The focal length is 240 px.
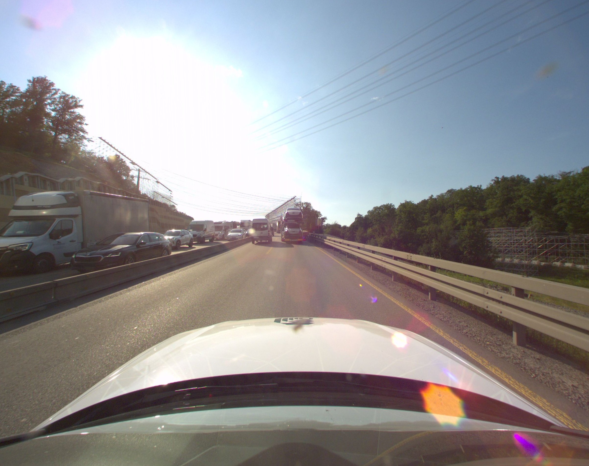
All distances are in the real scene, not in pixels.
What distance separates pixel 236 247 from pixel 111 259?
11.5 m

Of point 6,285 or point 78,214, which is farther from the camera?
point 78,214

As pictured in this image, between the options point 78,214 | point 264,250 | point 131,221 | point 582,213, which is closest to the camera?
point 78,214

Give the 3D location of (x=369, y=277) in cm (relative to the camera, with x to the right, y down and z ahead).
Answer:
(234, 136, 755)

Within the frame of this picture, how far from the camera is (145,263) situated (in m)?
7.92

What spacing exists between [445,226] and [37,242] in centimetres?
8236

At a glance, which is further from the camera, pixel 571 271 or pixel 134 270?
pixel 571 271

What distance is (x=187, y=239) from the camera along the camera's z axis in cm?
2042

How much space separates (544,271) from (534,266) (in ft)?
11.4

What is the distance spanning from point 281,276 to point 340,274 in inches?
80.0

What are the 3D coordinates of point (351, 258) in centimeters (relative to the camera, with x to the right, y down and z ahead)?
(292, 131, 1243)

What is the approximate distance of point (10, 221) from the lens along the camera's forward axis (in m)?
9.13

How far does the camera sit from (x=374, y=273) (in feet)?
27.1

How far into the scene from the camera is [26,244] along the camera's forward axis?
8.13m

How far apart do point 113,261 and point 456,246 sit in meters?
82.0

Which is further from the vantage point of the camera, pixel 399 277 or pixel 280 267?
pixel 280 267

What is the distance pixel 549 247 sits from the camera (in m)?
80.4

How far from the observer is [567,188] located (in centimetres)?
7805

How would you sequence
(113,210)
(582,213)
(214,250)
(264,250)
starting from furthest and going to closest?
(582,213) → (264,250) → (214,250) → (113,210)

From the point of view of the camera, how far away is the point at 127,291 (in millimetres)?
5921

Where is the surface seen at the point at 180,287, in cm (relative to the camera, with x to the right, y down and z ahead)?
(-301, 142, 626)

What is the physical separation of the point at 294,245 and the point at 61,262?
50.3ft

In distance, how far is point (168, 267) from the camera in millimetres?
9430
